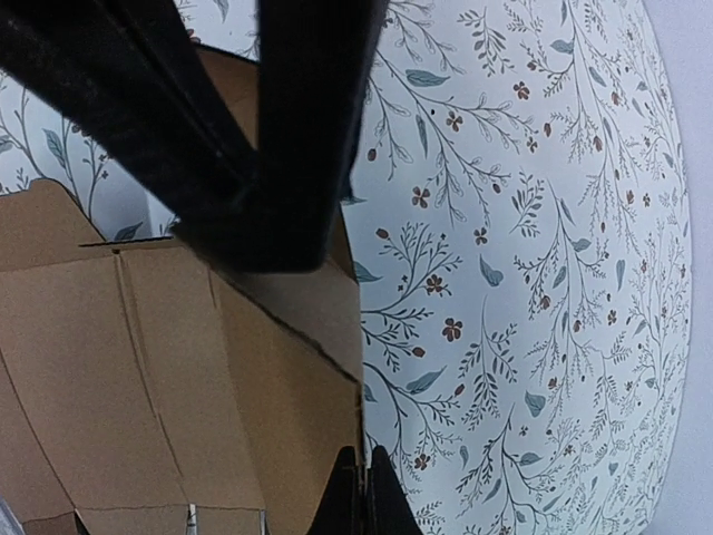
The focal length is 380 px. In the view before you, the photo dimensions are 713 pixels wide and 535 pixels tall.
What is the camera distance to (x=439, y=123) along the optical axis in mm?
244

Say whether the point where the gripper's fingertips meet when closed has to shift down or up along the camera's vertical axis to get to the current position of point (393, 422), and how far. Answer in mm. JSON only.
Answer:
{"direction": "down", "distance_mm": 56}

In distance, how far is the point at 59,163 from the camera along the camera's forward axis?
6.60 inches

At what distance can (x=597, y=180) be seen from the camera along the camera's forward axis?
0.302m

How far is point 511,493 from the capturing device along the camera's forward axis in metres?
0.296

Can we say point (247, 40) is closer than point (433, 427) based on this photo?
Yes

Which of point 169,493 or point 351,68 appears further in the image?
point 169,493

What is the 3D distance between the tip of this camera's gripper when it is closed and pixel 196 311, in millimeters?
146

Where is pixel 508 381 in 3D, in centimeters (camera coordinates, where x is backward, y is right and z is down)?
(-27.9, 12.0, 9.3)

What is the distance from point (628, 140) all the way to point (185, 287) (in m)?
0.431

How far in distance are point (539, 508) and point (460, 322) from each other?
256 millimetres

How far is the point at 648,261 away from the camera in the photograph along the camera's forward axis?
34.2 cm

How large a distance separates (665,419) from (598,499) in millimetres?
167

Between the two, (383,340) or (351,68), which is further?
(383,340)

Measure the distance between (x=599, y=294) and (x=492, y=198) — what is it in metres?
0.161

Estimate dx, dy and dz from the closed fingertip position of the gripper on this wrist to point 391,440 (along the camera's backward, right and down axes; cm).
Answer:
(-15.5, 2.2, 7.1)

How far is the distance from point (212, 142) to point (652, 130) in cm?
49.3

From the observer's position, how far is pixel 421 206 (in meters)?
0.243

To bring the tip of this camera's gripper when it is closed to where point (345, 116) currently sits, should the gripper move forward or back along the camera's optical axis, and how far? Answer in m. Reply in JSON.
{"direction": "back", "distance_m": 0.057}

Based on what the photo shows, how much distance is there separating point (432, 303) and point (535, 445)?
18.7 cm

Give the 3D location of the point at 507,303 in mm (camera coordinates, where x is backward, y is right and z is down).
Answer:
(-272, 113, 29)

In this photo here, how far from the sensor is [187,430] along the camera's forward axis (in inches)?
8.24

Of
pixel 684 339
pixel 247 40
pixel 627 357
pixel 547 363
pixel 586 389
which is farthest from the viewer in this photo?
pixel 684 339

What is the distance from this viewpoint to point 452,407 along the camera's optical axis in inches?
10.33

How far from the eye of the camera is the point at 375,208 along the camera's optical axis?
0.232m

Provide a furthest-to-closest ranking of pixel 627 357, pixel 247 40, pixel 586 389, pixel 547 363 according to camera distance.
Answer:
1. pixel 627 357
2. pixel 586 389
3. pixel 547 363
4. pixel 247 40

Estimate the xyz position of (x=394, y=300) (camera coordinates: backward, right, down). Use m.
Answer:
(-0.241, 0.023, 0.022)
